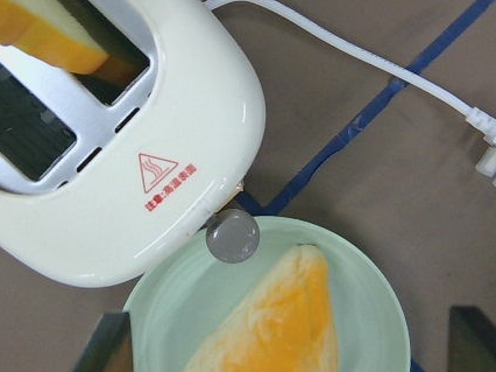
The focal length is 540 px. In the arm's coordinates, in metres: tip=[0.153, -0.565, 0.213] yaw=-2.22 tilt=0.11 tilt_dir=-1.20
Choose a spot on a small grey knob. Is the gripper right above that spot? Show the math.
Small grey knob: at (233, 232)
Spot straight below the gripper: (247, 206)
Gap right in the picture ≈ -0.013 m
Gap up in the picture ≈ 0.011 m, ignoring height (the point only appears below the landing spot because of the viewpoint)
Picture right, in the arm's axes = (cos(yaw), sin(yaw)) = (cos(-2.22), sin(-2.22)) = (-0.605, -0.797)
Picture up, in the arm's axes = (-sin(yaw), cos(yaw)) = (0.797, -0.605)
Move = gap right * picture right + gap up * picture up = -0.013 * (-0.605, -0.797) + 0.011 * (0.797, -0.605) = (0.017, 0.004) m
Goal = tip + move = (0.153, -0.565) + (0.017, 0.004) = (0.170, -0.561) m
Length of the move = sqrt(0.017^2 + 0.004^2) = 0.017 m
Lined up (within 0.02 m)? 0.017 < 0.02, so yes
